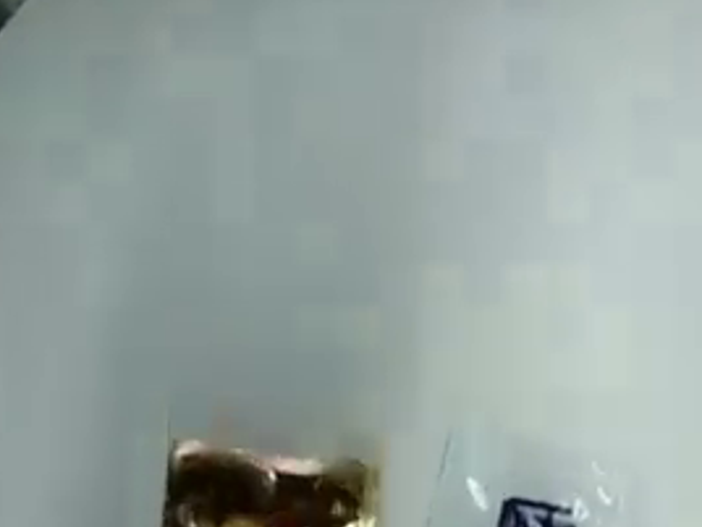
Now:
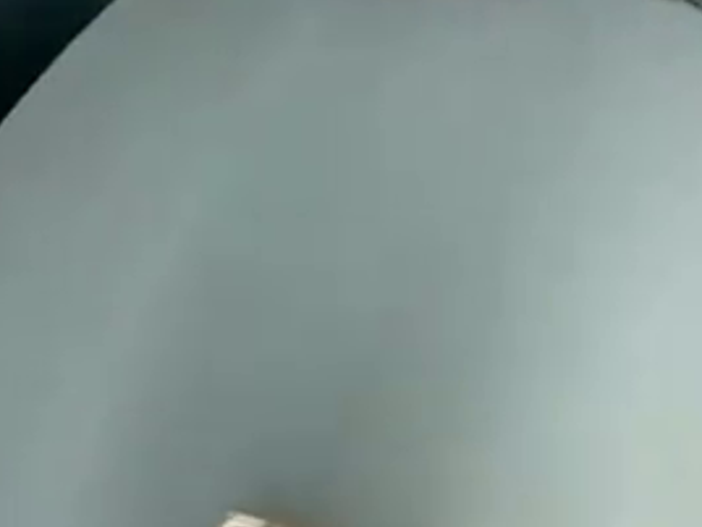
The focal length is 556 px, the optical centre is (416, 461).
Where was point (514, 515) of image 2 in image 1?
[444, 397]
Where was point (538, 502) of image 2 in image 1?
[465, 381]
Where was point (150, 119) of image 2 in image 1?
[62, 115]
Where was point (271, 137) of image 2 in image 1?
[175, 110]
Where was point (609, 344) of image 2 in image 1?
[510, 235]
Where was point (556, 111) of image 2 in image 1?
[437, 46]
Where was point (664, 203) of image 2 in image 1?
[547, 109]
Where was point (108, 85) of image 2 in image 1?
[18, 94]
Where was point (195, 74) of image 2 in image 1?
[98, 69]
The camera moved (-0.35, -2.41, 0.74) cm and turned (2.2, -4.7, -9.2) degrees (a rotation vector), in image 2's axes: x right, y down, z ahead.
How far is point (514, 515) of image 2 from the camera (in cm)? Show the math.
Match in image 1: (444, 397)
Lens distortion: small
With the camera's turn undone = (444, 397) rotated by (-2.2, 4.7, 9.2) degrees = (498, 427)
Disparity in y = 427 − 515 = -88 px
Pixels from centre = 427 − 461 = -34 px
Depth = (focal length × move down − pixels from centre × move ahead) ÷ disparity = (556 × (-2.41) − (-34) × 0.74) ÷ (-88) = (-1339.96 − (-25.16)) ÷ (-88) = -1314.8 ÷ (-88) = 14.9 cm
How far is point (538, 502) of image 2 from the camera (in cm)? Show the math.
Match in image 1: (465, 381)
Lens distortion: small
With the camera's turn undone = (465, 381) rotated by (-2.2, 4.7, 9.2) degrees = (521, 414)
Disparity in y = 414 − 502 = -88 px
Pixels from centre = 414 − 461 = -47 px
Depth = (focal length × move down − pixels from centre × move ahead) ÷ disparity = (556 × (-2.41) − (-47) × 0.74) ÷ (-88) = (-1339.96 − (-34.78)) ÷ (-88) = -1305.18 ÷ (-88) = 14.8 cm
